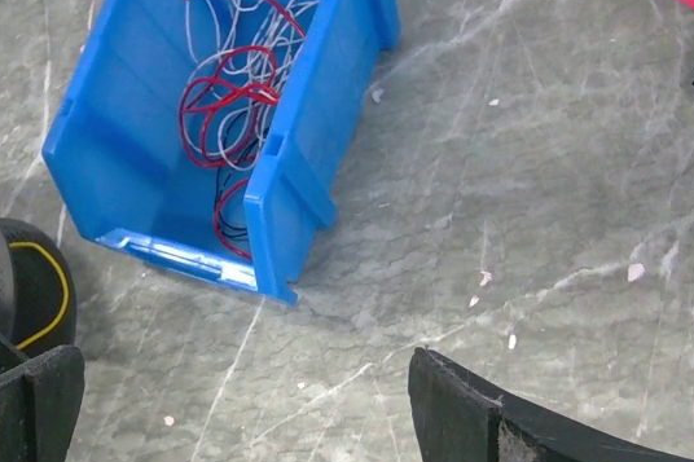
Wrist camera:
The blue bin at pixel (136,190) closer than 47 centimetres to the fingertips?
Yes
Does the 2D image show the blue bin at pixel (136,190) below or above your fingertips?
Above
